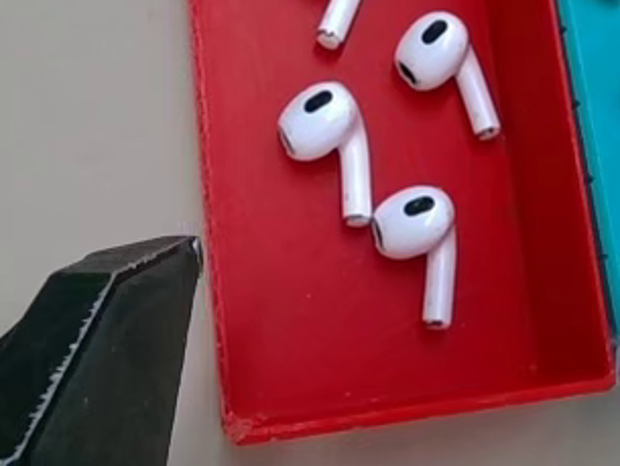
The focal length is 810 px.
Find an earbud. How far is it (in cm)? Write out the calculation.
Position in the image: (320, 121)
Edges: (297, 97), (371, 186)
Apparent span = √((371 − 297)² + (186 − 97)²) = 116 px
Physical span ≈ 2.5 cm
Distance from the camera = focal length × physical span ÷ apparent span = 810 × 2.5 ÷ 116 = 17.5 cm
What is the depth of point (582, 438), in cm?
18.1
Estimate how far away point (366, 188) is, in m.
0.175
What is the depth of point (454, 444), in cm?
17.5
